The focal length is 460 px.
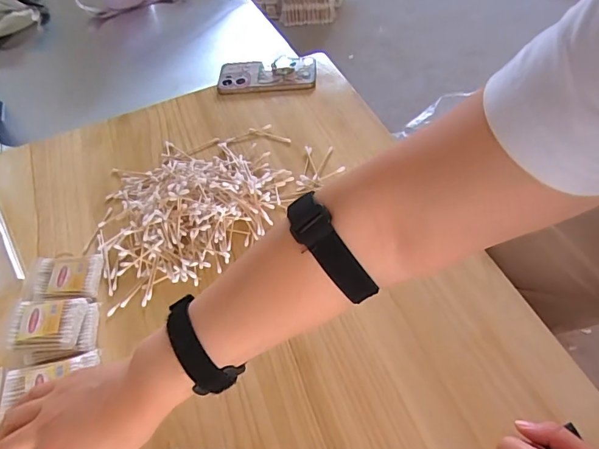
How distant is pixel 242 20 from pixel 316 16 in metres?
0.80

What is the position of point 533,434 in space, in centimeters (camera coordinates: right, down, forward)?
(19.8, 17.7, 38.7)

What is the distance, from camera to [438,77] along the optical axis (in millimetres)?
1428

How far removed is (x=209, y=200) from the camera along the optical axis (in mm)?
566

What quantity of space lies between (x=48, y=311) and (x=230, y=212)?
226 mm

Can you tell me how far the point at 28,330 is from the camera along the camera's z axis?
0.48 meters

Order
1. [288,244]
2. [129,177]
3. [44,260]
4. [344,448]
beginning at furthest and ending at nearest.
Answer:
[129,177], [44,260], [344,448], [288,244]

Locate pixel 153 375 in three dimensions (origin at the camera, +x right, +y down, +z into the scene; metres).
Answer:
(-0.106, 0.110, 0.333)

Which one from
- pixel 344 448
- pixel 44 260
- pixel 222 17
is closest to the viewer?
pixel 344 448

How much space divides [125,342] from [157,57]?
906 millimetres

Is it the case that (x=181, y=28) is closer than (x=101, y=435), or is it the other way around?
(x=101, y=435)

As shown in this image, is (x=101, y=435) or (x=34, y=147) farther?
(x=34, y=147)

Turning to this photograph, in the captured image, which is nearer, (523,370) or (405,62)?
(523,370)

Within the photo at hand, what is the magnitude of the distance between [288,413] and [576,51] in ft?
1.26

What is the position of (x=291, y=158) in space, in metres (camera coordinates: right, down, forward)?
(-0.011, -0.093, 0.643)

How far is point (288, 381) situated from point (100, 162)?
1.482ft

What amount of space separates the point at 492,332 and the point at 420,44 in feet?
4.82

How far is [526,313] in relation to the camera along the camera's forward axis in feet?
1.57

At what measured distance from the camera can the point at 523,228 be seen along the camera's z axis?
0.26m

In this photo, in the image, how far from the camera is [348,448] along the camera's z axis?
0.42 metres

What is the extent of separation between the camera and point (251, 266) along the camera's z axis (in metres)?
0.32

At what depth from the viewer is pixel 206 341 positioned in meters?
0.33

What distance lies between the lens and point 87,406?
34.4cm
